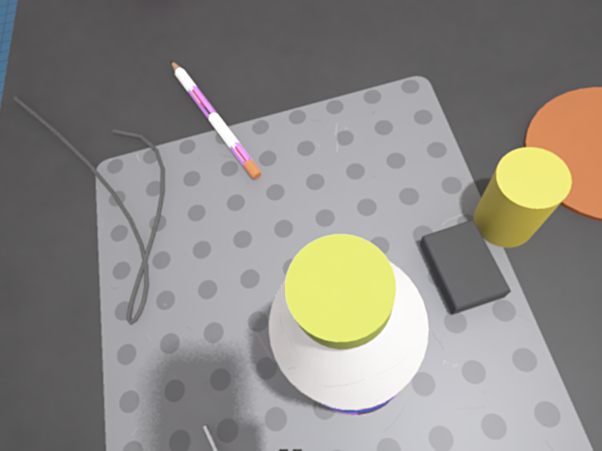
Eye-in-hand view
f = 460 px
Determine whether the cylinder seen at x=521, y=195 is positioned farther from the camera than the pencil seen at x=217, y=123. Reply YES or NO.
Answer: NO
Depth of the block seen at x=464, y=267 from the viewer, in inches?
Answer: 10.8 in
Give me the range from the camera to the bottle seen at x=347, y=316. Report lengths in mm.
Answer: 122 mm
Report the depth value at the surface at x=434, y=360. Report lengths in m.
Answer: 0.272 m
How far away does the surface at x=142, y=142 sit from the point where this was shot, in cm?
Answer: 36.2 cm
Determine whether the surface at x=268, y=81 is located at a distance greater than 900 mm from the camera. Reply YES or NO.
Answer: NO
